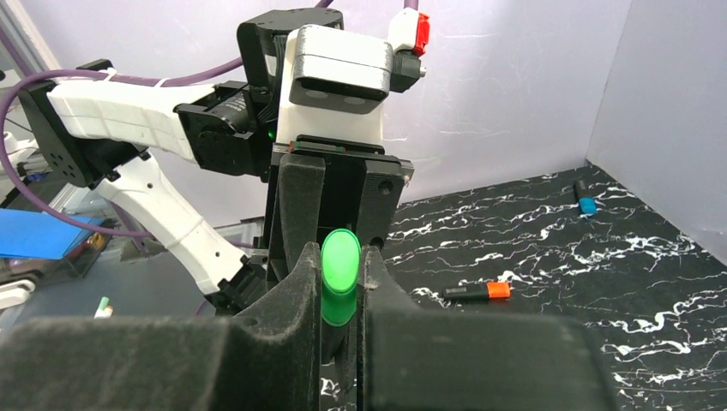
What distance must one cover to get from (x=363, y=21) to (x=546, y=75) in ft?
1.29

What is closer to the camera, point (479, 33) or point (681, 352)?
point (681, 352)

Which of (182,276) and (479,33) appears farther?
(182,276)

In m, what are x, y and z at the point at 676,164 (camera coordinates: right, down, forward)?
(0.570, -0.081, 0.671)

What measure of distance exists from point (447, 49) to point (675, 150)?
452 millimetres

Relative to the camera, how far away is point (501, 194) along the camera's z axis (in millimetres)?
814

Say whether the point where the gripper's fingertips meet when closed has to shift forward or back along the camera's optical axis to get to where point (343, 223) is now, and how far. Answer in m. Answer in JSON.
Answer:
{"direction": "forward", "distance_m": 0.062}

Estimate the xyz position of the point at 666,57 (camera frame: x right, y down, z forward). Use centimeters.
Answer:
(53.7, -27.0, 65.3)

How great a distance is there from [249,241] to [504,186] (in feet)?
1.88

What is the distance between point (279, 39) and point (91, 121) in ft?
0.88

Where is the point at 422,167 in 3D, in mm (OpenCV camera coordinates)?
(129, -93, 825)

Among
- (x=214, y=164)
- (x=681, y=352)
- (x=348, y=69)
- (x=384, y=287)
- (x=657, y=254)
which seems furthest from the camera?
(x=657, y=254)

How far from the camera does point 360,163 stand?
0.19 m

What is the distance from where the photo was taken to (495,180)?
0.85 m

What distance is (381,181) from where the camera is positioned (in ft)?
0.63

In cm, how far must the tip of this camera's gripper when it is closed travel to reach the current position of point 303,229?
4.7

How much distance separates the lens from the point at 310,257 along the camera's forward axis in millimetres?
124

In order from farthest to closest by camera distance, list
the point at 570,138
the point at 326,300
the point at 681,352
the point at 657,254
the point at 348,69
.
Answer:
the point at 570,138 → the point at 657,254 → the point at 681,352 → the point at 348,69 → the point at 326,300

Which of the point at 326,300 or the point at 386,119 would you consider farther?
the point at 386,119

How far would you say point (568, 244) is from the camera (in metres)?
0.68

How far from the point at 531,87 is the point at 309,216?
2.372 ft

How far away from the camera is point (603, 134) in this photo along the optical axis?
2.719 ft

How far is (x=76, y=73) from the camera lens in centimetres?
37.9

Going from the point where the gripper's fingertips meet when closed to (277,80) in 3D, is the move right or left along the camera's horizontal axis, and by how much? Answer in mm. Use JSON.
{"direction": "left", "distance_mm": 48}

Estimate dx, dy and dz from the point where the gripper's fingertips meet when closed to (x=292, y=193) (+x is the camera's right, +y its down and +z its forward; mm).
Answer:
(-27, -26, 33)

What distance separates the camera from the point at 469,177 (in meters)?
0.85

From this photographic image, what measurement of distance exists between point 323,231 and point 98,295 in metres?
0.71
